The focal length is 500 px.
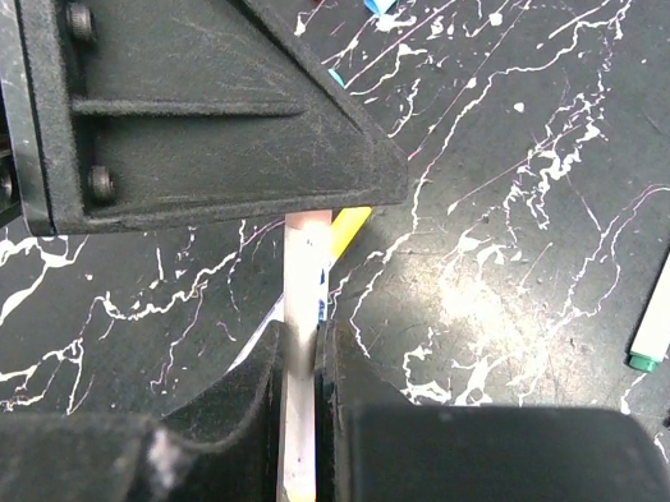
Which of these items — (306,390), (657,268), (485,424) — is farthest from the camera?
(657,268)

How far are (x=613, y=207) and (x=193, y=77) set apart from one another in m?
0.212

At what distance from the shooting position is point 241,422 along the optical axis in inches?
2.86

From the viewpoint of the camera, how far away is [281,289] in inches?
10.15

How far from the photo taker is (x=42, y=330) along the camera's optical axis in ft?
0.893

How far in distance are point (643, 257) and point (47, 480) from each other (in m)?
0.264

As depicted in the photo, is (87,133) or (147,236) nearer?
(87,133)

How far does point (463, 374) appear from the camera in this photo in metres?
0.241

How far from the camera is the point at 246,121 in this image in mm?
113

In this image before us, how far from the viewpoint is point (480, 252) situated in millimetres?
247

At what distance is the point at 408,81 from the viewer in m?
0.263

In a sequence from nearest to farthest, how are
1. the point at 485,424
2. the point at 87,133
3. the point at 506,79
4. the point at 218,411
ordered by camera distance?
1. the point at 485,424
2. the point at 218,411
3. the point at 87,133
4. the point at 506,79

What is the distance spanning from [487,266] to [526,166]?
0.053 meters

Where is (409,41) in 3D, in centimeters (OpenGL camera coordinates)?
(3.9, 10.9, -26.6)

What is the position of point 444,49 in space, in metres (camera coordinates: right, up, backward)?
(0.056, 0.104, -0.263)

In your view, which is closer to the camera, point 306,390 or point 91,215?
point 91,215

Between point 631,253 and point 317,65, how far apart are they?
0.640 ft

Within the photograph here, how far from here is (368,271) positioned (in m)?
0.253

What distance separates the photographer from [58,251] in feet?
0.909

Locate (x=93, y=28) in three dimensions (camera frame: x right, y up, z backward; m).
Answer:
(-0.046, 0.042, -0.096)

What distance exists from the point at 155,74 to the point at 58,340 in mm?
218
